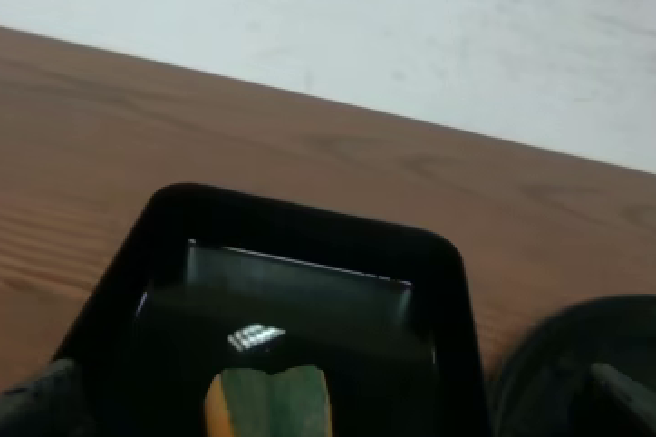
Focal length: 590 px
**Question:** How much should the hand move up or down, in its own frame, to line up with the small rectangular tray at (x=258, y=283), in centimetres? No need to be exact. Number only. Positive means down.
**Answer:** 13

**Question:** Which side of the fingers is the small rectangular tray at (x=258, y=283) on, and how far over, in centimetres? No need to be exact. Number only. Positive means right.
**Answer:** -4

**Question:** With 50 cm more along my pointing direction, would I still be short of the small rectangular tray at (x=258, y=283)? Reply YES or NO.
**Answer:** NO.

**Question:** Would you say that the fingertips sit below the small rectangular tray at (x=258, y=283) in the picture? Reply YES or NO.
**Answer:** YES.

